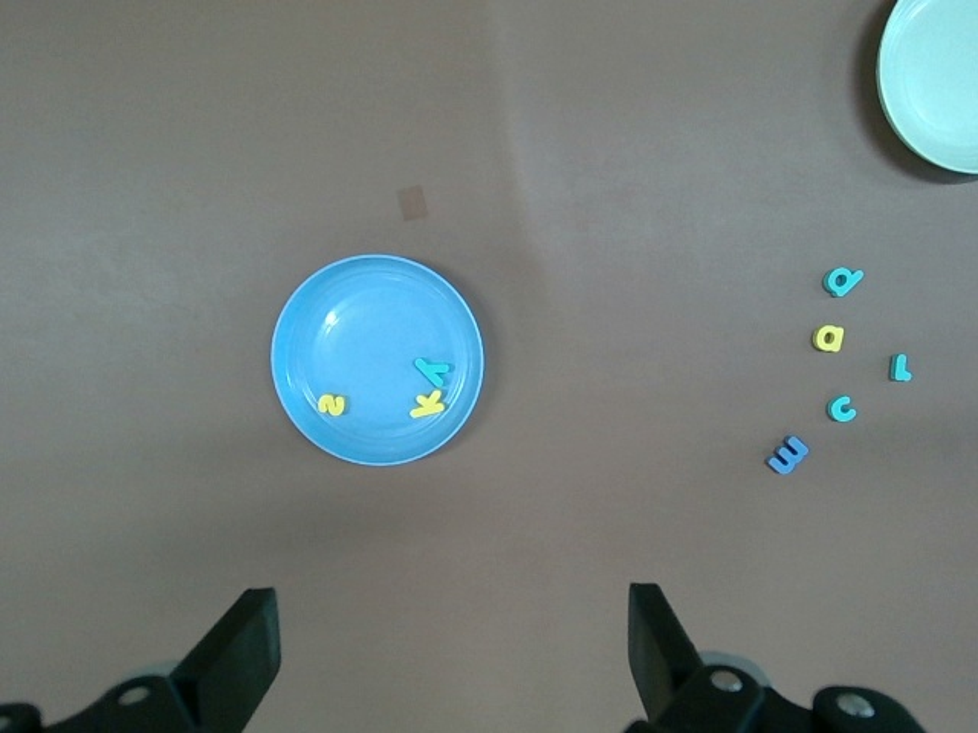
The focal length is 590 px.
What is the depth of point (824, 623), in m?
0.612
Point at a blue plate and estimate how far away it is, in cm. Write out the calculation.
Position in the image: (375, 335)
Endpoints: (272, 360), (483, 360)
Apparent size = 483 - 272 = 211 px
Physical size ≈ 19.7 cm
Distance from the camera = focal length × physical size / apparent size = 590 × 19.7 / 211 = 55.1 cm
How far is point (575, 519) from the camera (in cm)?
59.8
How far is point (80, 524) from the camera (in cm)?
59.7
